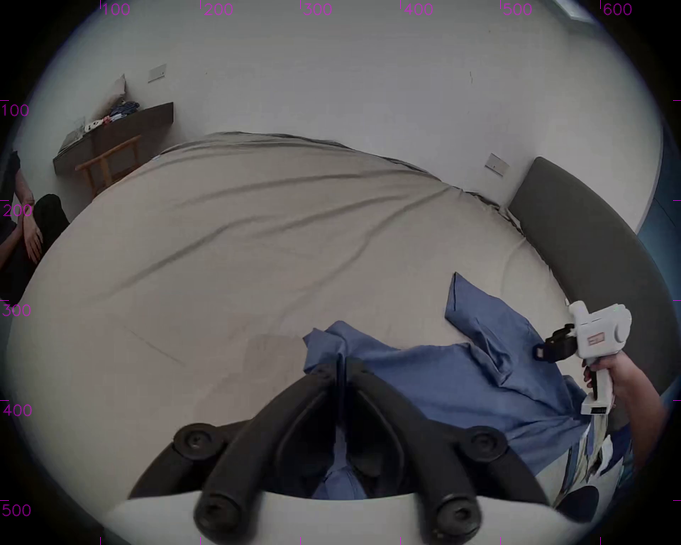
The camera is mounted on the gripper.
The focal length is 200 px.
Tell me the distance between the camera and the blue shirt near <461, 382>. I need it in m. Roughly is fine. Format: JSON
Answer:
{"result_m": 0.20}
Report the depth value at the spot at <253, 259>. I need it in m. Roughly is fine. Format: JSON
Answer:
{"result_m": 0.29}
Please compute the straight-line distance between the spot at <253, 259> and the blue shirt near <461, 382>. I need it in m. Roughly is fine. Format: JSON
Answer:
{"result_m": 0.34}
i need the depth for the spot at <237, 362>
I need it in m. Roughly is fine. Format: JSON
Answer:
{"result_m": 0.19}
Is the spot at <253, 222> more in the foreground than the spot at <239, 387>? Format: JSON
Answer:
{"result": false}
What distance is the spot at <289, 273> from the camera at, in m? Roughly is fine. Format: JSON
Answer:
{"result_m": 0.29}
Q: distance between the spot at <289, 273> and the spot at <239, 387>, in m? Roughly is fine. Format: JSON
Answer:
{"result_m": 0.17}
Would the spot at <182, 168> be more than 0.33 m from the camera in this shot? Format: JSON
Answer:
{"result": true}
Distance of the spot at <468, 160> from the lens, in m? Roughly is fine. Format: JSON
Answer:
{"result_m": 0.90}
